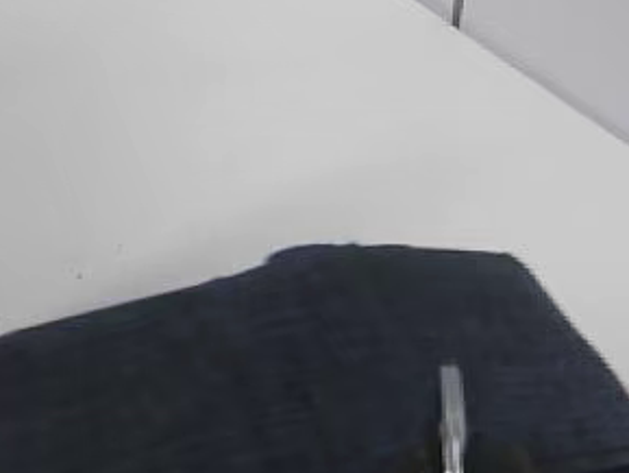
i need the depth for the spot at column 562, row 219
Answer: Around 465 millimeters.
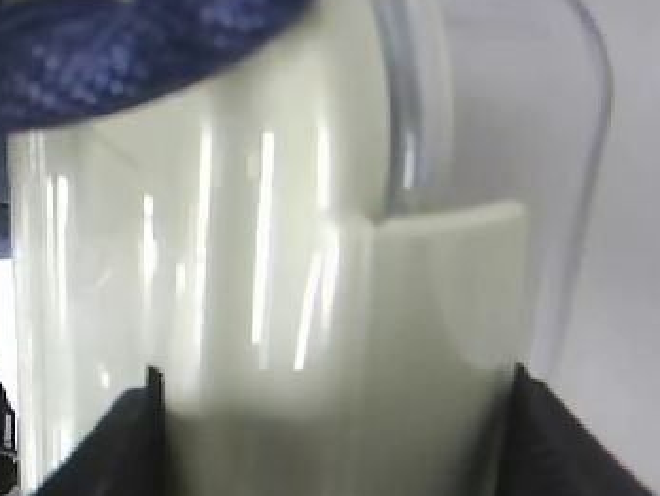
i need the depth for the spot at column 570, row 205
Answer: Around 153 millimeters.
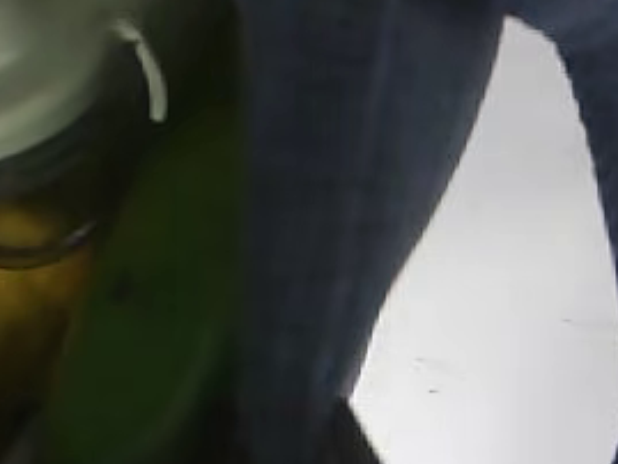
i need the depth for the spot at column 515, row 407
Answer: Around 306 millimeters.
